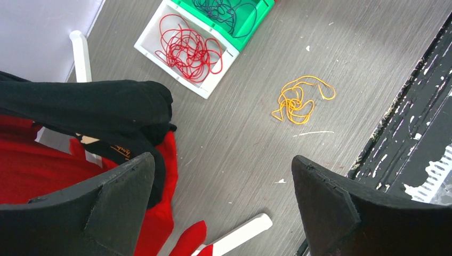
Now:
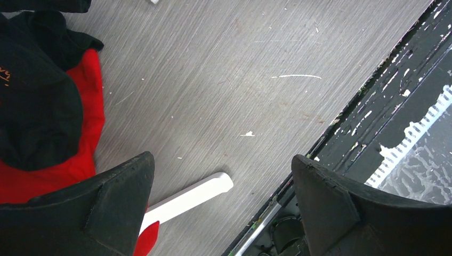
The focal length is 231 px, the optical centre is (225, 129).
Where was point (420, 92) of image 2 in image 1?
[431, 134]
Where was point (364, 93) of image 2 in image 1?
[376, 140]
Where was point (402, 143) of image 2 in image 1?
[427, 182]
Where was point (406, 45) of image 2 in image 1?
[405, 97]
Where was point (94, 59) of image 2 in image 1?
[171, 137]
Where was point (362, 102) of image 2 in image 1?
[376, 147]
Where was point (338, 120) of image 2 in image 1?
[358, 164]
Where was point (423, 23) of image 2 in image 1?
[415, 79]
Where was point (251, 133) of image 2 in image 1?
[283, 180]
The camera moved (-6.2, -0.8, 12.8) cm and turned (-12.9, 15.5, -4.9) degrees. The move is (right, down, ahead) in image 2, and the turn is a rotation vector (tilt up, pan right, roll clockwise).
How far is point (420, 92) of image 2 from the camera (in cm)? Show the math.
In image 1: (431, 134)
Lens distortion: small
With the camera's turn undone = (431, 134) rotated by (12.9, -15.5, 4.9) degrees = (341, 97)
Parallax in x = 341 - 420 = -79 px
Pixels from centre = 341 - 225 = 116 px
Depth = (focal length * move right - pixels from centre * move ahead) / parallax = (231 * (-6.2) - 116 * 12.8) / (-79) = (-1432.2 - 1484.8) / (-79) = -2917 / (-79) = 36.9 cm
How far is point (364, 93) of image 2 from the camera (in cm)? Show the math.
In image 1: (376, 140)
Lens distortion: small
With the camera's turn undone = (376, 140) rotated by (12.9, -15.5, 4.9) degrees = (300, 98)
Parallax in x = 300 - 364 = -64 px
Pixels from centre = 300 - 225 = 75 px
Depth = (focal length * move right - pixels from centre * move ahead) / parallax = (231 * (-6.2) - 75 * 12.8) / (-64) = (-1432.2 - 960) / (-64) = -2392.2 / (-64) = 37.4 cm
